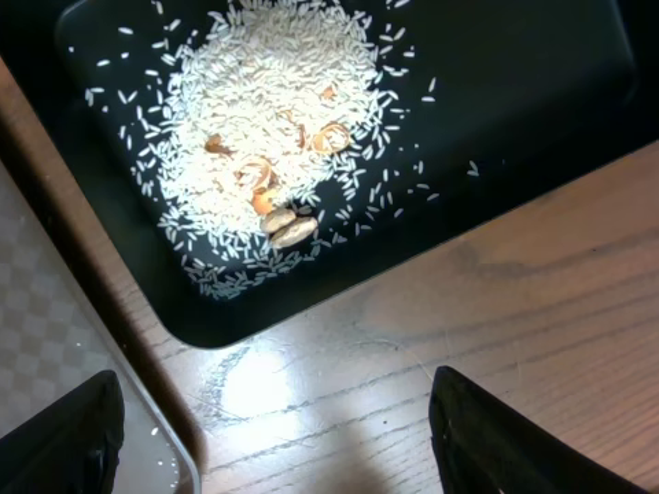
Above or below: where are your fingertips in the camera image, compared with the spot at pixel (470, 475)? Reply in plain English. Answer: The fingertips appear above the spot at pixel (470, 475) in the camera image.
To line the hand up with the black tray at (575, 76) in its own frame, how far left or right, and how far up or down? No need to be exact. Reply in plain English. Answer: Move the gripper 6 inches right and 2 inches up.
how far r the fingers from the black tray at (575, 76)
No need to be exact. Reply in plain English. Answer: I estimate 9 inches.
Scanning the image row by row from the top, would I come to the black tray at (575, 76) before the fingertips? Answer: Yes.
